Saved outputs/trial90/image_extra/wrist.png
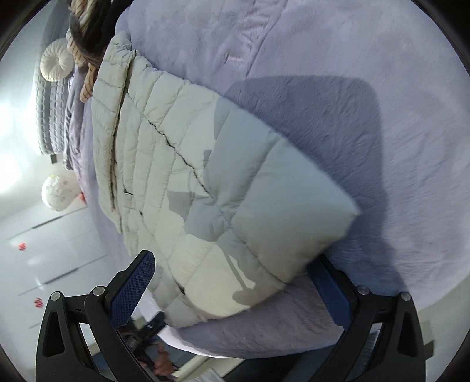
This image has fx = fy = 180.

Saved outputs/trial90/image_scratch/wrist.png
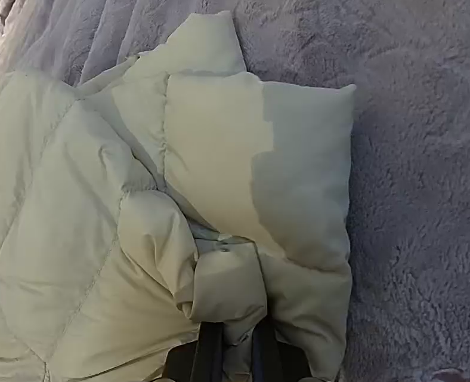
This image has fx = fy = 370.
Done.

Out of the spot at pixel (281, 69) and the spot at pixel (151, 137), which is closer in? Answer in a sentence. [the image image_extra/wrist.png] Comparing the spot at pixel (281, 69) with the spot at pixel (151, 137), the nearer to the camera is the spot at pixel (281, 69).
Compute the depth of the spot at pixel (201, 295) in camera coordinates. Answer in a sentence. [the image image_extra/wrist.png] The spot at pixel (201, 295) lies at roughly 175 mm from the camera.
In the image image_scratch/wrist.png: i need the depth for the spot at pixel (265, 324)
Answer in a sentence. The estimated depth of the spot at pixel (265, 324) from the camera is 106 mm.
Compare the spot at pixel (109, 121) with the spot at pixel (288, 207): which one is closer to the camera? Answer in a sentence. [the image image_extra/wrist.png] Looking at the spot at pixel (109, 121) and the spot at pixel (288, 207), the camera sits closer to the spot at pixel (288, 207).
